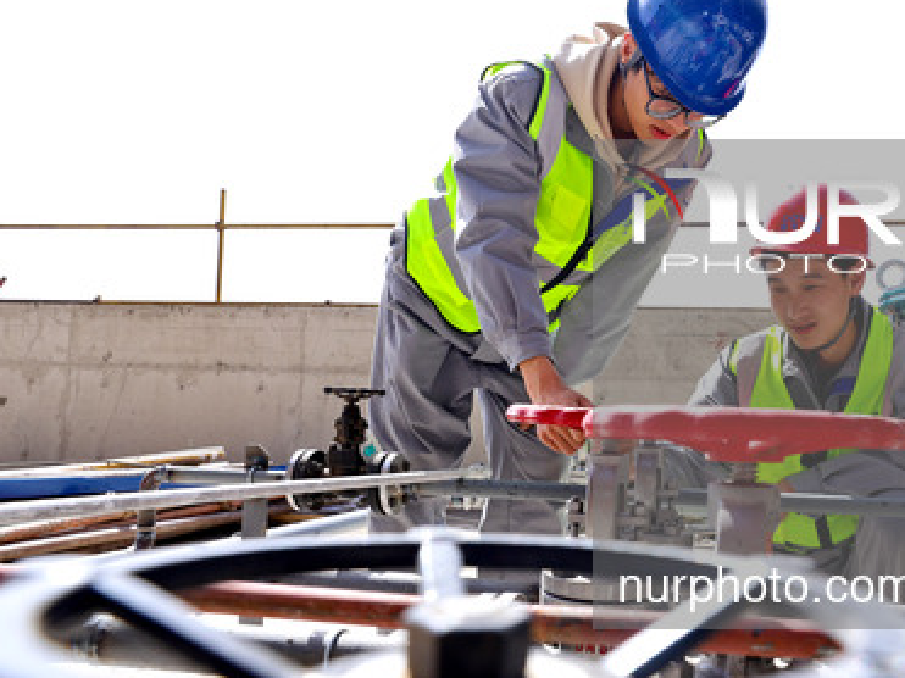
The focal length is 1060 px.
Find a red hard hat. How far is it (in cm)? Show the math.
Pixel: (820, 230)
Endpoints: (769, 225), (867, 230)
Span in pixels = sqrt((867 - 769)^2 + (230 - 225)^2) = 98 px
Real span ≈ 18.7 cm
Distance = focal length * real span / span in pixels = 1060 * 18.7 / 98 = 202.3 cm
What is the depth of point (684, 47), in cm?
164.0
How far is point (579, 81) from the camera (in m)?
1.81
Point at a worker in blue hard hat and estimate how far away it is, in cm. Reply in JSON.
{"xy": [554, 230], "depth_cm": 191.7}
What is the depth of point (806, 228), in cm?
201.1
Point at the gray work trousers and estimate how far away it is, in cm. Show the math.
Pixel: (445, 415)
Endpoints: (379, 303), (532, 532)
Span in pixels = sqrt((532 - 379)^2 + (532 - 303)^2) = 275 px
Real span ≈ 55.5 cm
Distance = focal length * real span / span in pixels = 1060 * 55.5 / 275 = 213.9 cm
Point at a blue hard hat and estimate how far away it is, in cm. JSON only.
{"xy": [701, 30], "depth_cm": 161.8}
